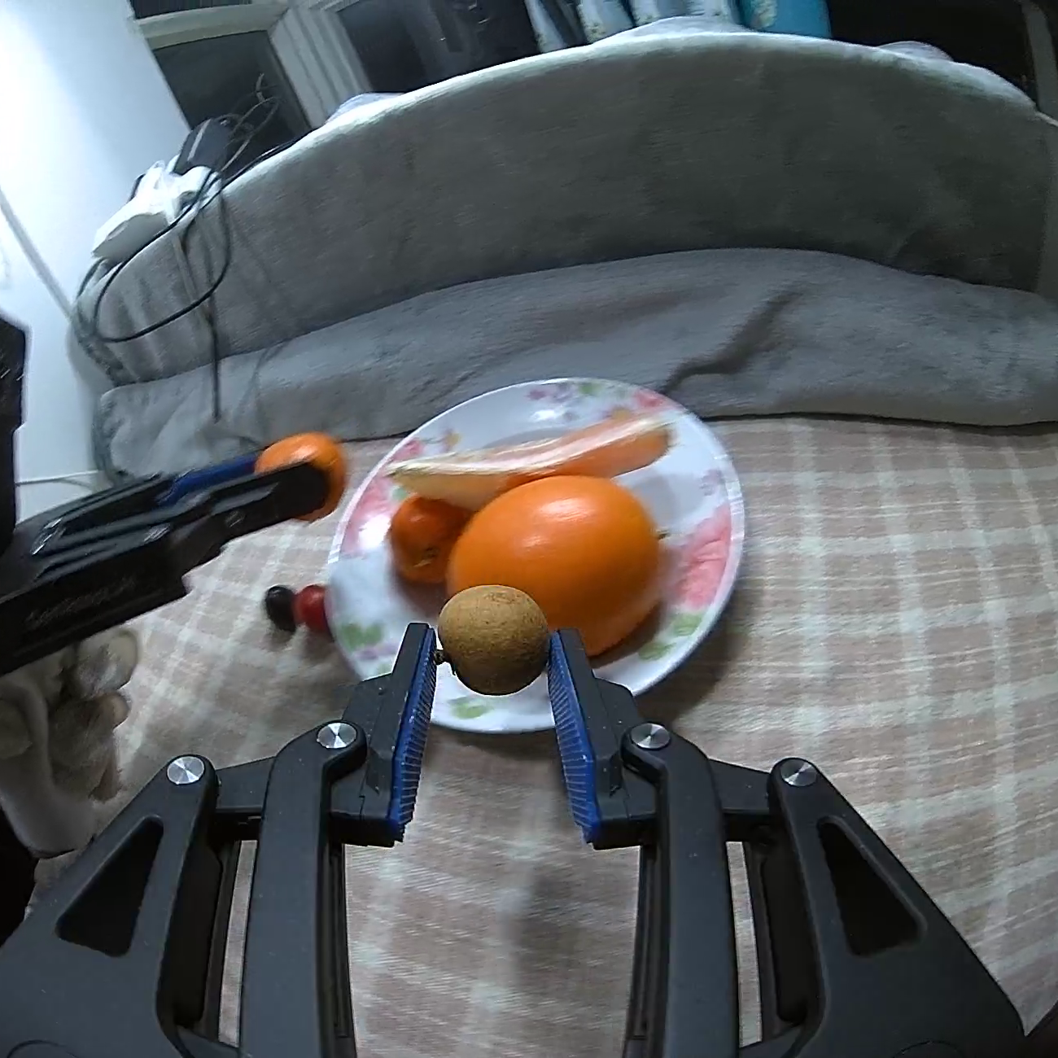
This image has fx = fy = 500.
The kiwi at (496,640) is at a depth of 111 mm.
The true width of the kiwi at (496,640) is 25 mm.
